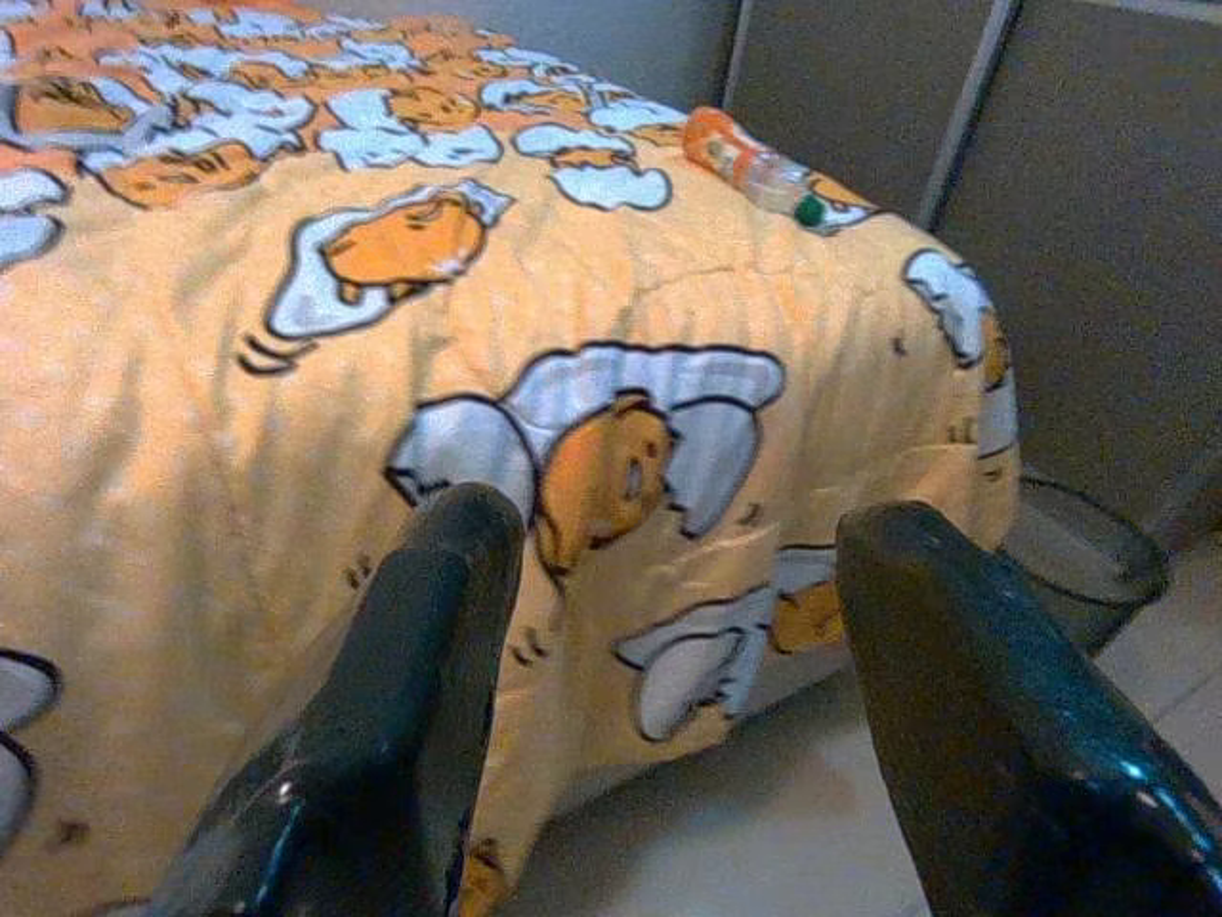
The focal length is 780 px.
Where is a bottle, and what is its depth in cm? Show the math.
Pixel: (718, 144)
Opposite edges: (741, 190), (770, 147)
Apparent size = √((770 − 741)² + (190 − 147)²) = 52 px
True size ≈ 5.3 cm
Depth = focal length × true size / apparent size = 780 × 5.3 / 52 = 79.5 cm
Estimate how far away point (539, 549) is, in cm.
49.5
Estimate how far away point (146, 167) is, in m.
0.60
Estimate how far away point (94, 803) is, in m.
0.41
